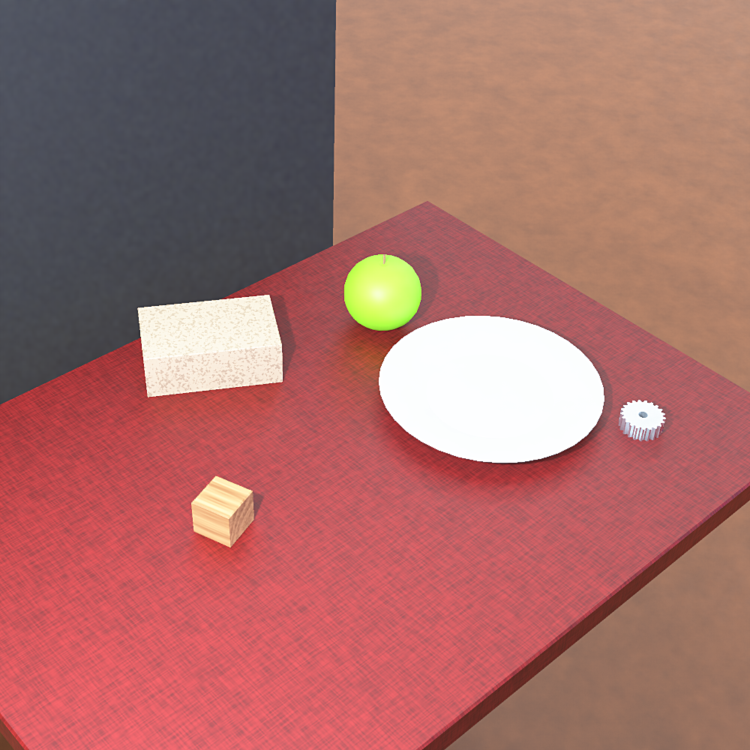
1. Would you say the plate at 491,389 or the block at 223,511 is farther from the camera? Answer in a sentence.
The plate lies farther out.
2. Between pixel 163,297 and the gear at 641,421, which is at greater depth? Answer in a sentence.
I think pixel 163,297.
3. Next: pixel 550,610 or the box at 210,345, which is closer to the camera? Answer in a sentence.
It looks like pixel 550,610 is nearer.
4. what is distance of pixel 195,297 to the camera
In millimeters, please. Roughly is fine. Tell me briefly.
About 1528 millimeters.
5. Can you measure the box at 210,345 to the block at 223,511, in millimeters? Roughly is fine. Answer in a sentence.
It comes to 205 millimeters.
